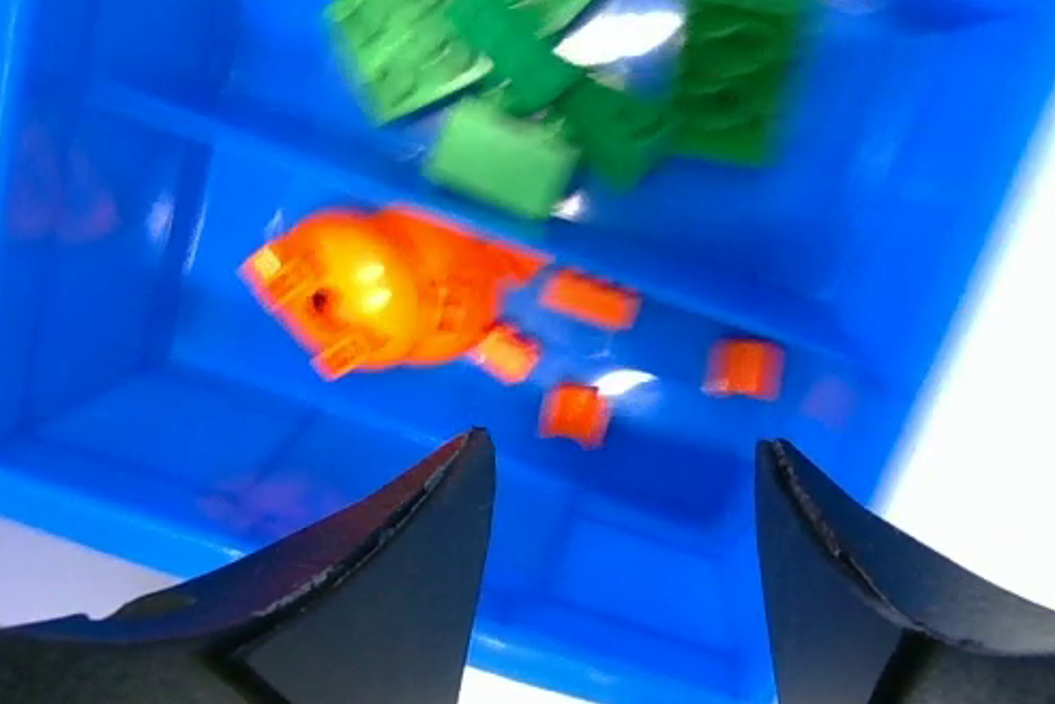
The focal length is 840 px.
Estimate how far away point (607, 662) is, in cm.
19.2
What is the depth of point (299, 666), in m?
0.070
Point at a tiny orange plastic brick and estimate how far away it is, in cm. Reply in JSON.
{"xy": [580, 295], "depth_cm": 24.0}
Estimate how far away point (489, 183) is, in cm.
20.5
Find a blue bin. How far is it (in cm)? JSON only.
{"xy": [166, 106], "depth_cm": 18.3}
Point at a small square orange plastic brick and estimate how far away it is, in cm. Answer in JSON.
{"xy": [747, 368], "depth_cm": 24.6}
